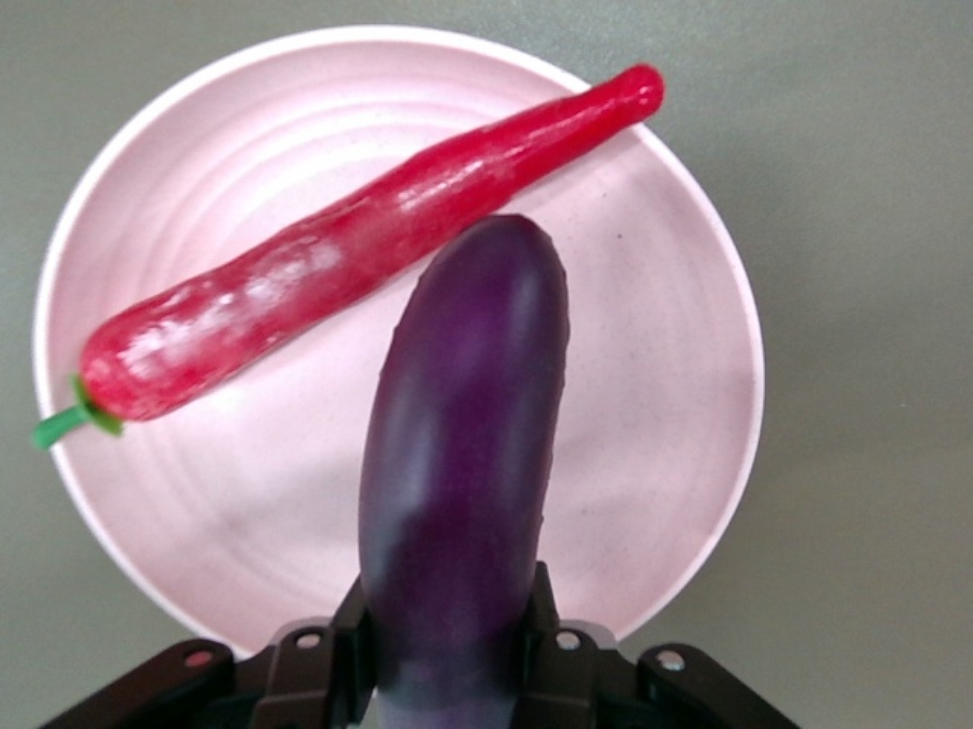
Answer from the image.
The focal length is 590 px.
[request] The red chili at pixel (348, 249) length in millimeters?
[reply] 173
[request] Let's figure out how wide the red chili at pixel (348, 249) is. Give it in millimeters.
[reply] 24
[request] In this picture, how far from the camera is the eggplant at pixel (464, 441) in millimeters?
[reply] 106
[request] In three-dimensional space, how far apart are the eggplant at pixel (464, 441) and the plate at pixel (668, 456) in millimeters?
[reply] 92
